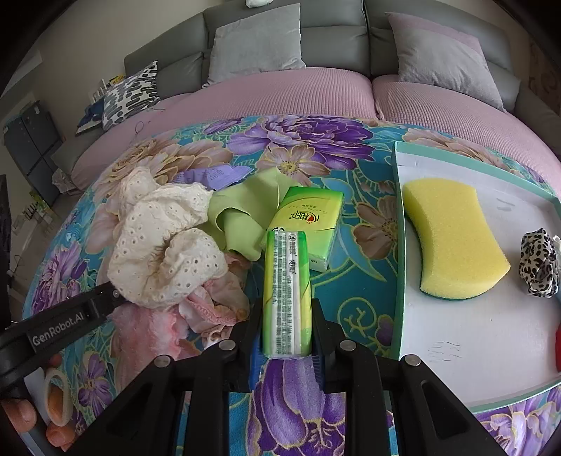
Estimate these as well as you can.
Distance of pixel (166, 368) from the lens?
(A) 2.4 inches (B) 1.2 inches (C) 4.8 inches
A
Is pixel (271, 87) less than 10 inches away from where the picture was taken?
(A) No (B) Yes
A
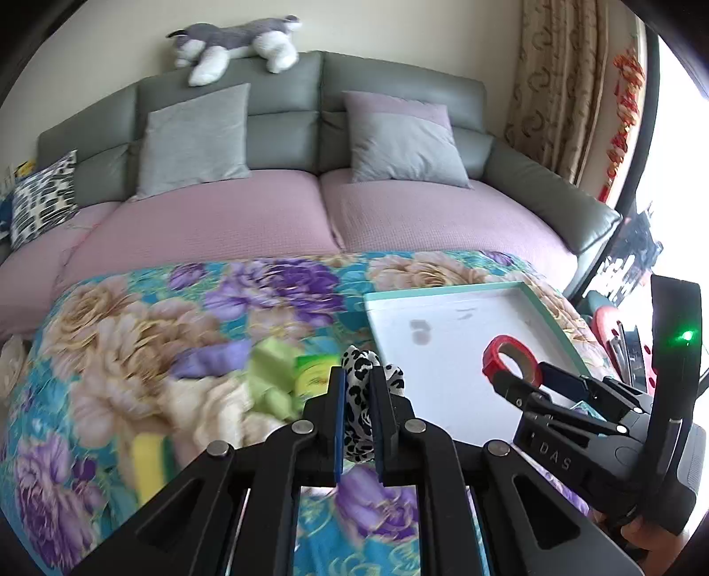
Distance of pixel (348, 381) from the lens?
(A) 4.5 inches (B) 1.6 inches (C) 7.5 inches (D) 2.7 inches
A
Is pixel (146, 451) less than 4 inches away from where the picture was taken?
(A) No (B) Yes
A
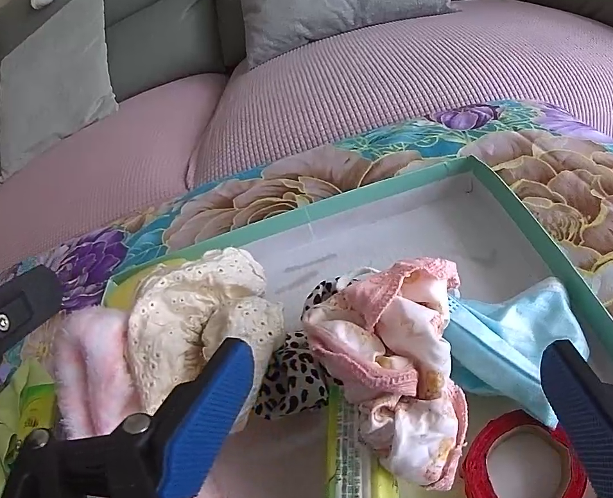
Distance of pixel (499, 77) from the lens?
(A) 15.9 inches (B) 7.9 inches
A
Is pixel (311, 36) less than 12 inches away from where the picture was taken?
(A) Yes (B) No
B
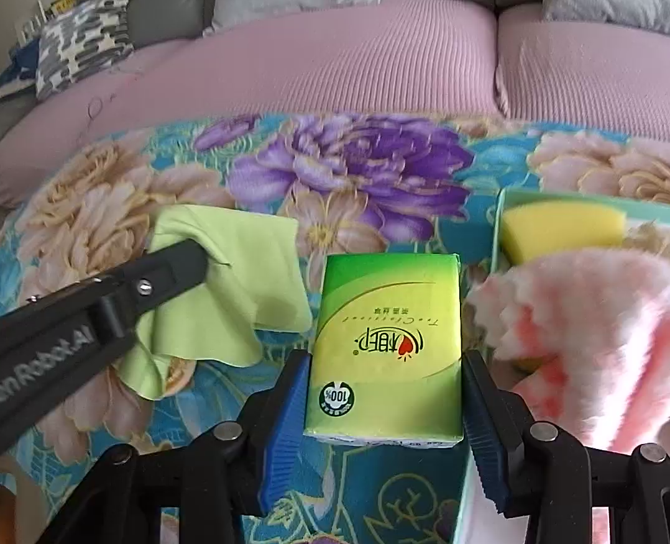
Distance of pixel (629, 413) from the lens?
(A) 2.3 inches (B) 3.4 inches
B
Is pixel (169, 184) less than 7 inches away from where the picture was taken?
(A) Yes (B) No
B
